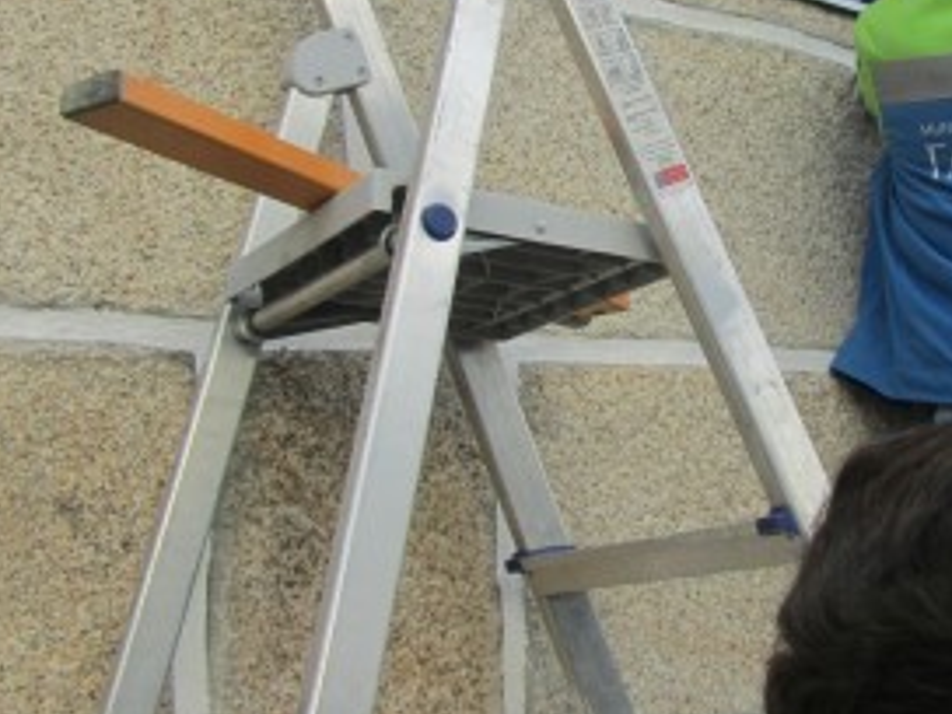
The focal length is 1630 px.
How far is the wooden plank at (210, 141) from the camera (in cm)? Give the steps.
Endpoints: (73, 86), (343, 191)
True size ~ 19.3 cm
Apparent size = sqrt((343 - 73)**2 + (191 - 86)**2) = 290 px
Depth = focal length * true size / apparent size = 1630 * 19.3 / 290 = 108.5 cm
